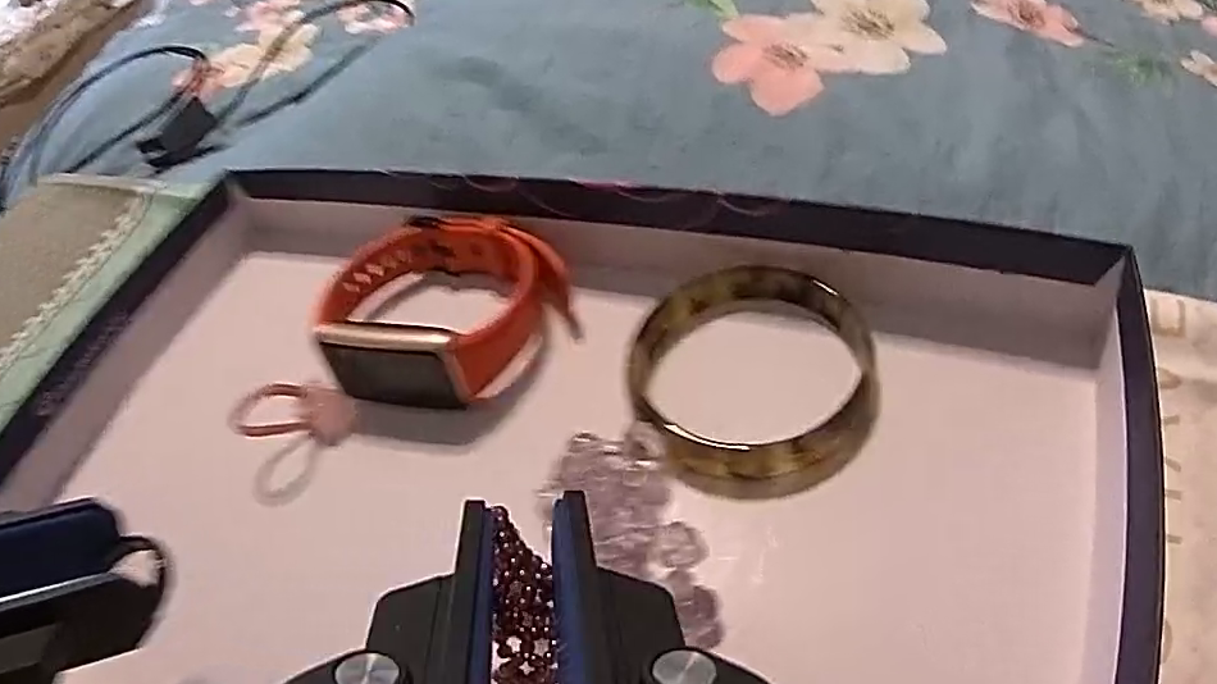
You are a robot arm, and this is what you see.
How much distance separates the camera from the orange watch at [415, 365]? 20.0 cm.
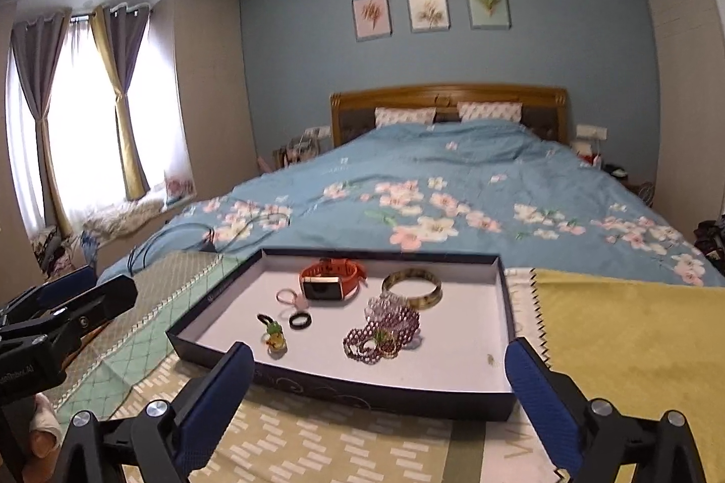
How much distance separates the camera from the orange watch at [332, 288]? 31.6 cm.
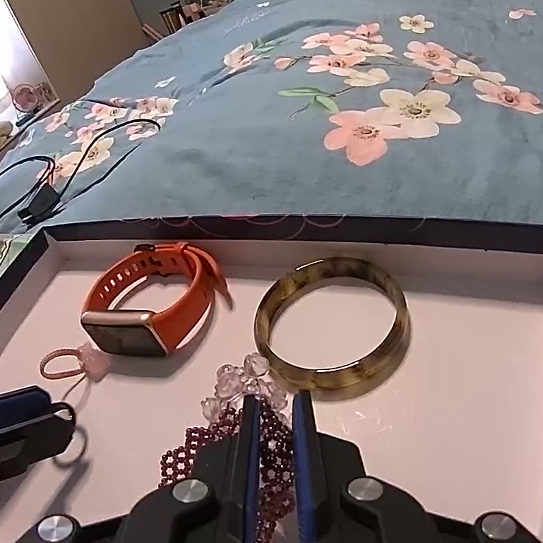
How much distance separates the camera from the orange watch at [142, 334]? 18.1 cm.
